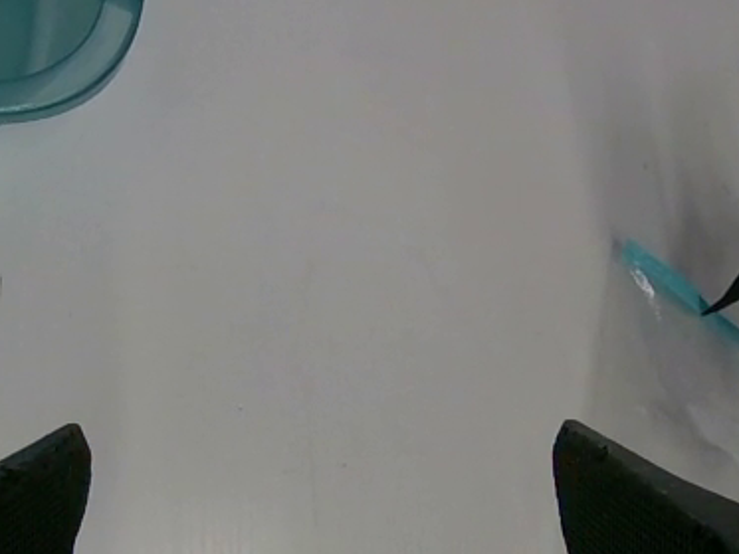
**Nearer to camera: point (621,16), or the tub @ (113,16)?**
the tub @ (113,16)

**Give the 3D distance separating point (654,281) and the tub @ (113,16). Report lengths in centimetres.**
about 44.7 centimeters

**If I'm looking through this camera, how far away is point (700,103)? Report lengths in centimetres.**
about 72.4 centimeters

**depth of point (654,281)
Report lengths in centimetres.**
about 61.2 centimeters

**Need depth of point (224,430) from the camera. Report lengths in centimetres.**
about 38.9 centimeters

